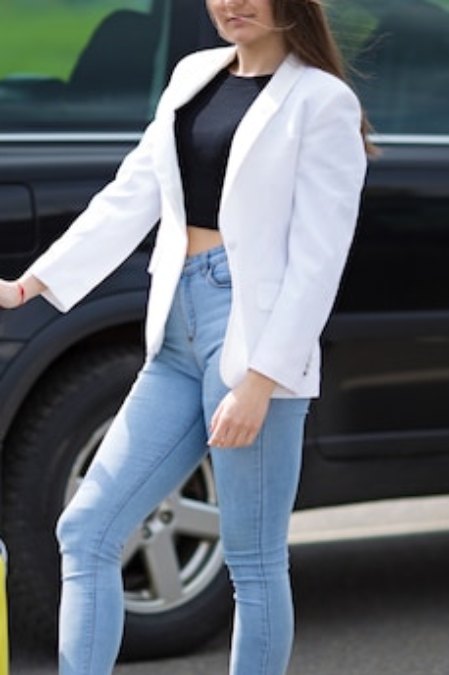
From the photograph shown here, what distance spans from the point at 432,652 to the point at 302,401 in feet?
6.44

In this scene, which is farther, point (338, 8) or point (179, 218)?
point (338, 8)

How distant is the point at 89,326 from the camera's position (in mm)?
5529

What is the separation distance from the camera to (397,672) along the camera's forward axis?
580cm

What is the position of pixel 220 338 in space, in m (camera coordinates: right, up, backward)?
(-0.01, 0.00, -4.24)

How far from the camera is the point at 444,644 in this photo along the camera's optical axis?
6.12 meters

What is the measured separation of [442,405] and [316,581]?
1.10m

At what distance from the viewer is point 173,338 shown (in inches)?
171

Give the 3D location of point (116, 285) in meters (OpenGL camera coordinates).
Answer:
(-0.27, 0.13, -5.59)

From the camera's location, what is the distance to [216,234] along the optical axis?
4.27 metres

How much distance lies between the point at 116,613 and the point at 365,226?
6.08ft

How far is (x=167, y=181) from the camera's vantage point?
429cm

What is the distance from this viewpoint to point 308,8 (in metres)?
4.23

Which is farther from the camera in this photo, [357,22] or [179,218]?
[357,22]

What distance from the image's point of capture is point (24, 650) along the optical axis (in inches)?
228

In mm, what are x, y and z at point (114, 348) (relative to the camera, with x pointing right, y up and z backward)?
(-282, -28, -5675)

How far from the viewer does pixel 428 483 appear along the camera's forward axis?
6054 millimetres

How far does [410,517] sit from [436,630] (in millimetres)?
1778

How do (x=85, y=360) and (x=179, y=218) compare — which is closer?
(x=179, y=218)

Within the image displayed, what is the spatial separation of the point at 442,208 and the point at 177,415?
1828 mm

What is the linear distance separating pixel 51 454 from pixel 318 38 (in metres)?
1.68
